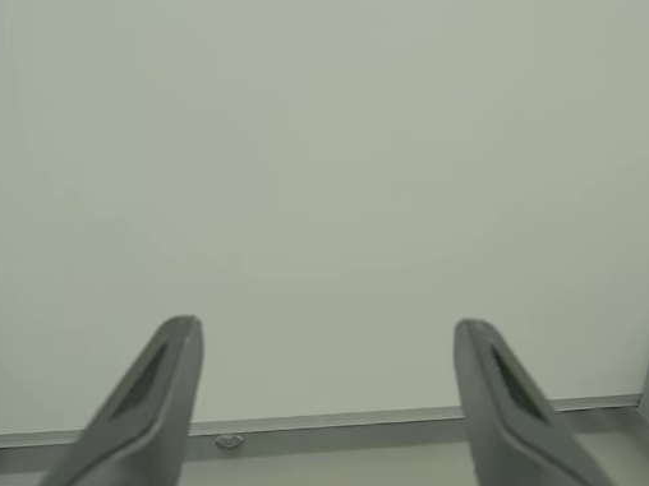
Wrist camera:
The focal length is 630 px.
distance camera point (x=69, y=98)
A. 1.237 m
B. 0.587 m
B. 0.587 m
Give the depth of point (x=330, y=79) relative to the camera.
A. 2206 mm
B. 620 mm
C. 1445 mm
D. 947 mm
B. 620 mm
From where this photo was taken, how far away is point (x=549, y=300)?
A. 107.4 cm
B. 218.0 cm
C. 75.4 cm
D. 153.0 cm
C. 75.4 cm
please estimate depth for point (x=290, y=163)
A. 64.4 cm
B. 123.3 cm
A. 64.4 cm
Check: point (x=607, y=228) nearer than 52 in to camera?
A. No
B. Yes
B. Yes
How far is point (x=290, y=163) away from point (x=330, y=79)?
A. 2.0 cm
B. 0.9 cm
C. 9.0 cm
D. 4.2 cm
C. 9.0 cm
